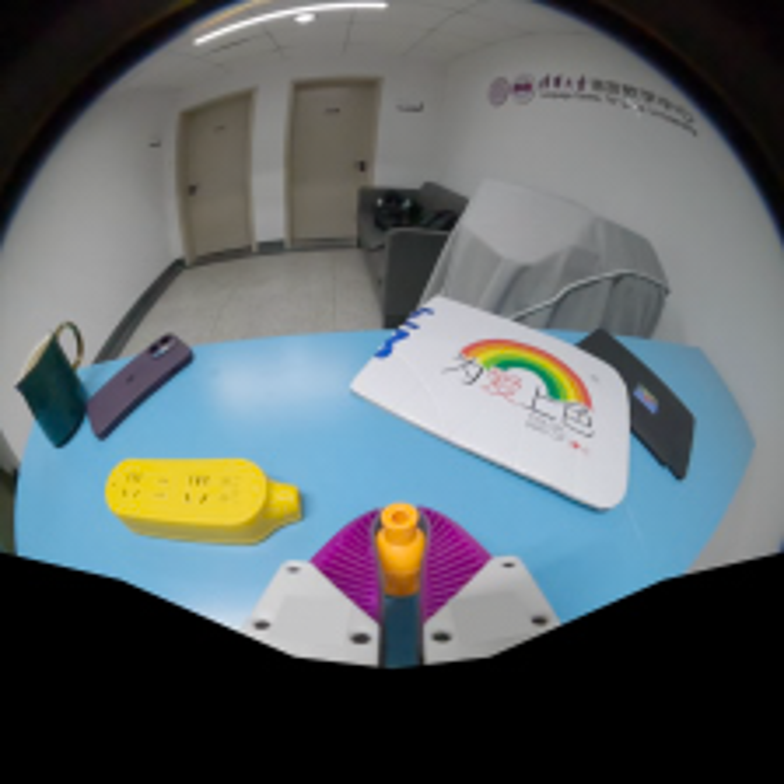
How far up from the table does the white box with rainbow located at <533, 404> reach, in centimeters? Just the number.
2.2
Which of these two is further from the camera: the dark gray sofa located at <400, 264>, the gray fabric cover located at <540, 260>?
dark gray sofa
